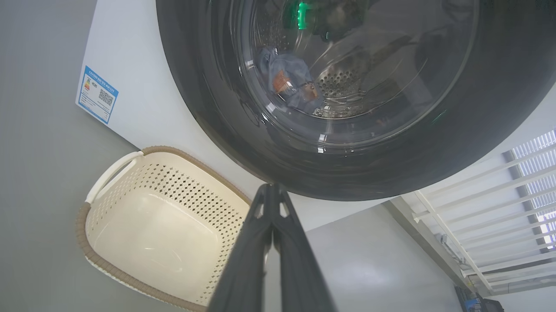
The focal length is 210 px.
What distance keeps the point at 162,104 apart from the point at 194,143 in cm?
8.6

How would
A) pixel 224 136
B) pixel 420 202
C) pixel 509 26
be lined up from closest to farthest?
pixel 509 26
pixel 224 136
pixel 420 202

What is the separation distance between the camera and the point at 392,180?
13.11 inches

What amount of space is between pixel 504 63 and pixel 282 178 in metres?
0.318

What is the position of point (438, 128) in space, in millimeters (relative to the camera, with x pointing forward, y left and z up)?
(283, -216, 31)

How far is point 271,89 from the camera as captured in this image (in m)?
0.350

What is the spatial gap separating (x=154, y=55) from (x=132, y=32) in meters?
0.040

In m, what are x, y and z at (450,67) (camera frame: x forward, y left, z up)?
(0.255, -0.213, 0.103)

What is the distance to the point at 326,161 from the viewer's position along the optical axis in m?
0.348

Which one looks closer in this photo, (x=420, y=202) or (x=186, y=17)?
(x=186, y=17)

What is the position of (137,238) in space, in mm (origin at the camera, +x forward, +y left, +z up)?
(375, 253, -157)

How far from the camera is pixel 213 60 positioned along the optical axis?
26.8 centimetres

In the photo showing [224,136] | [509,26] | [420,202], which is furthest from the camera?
[420,202]

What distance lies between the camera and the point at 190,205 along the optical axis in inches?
18.04

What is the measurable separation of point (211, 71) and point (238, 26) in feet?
0.230

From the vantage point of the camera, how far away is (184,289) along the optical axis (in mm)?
377

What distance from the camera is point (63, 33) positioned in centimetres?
44.6

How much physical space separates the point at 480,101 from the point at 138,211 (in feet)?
1.847

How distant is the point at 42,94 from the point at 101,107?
110 millimetres

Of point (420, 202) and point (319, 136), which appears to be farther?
point (420, 202)

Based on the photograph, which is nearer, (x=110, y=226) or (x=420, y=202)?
(x=110, y=226)

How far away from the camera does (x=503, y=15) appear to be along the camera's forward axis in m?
0.202

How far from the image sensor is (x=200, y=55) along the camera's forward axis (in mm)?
261
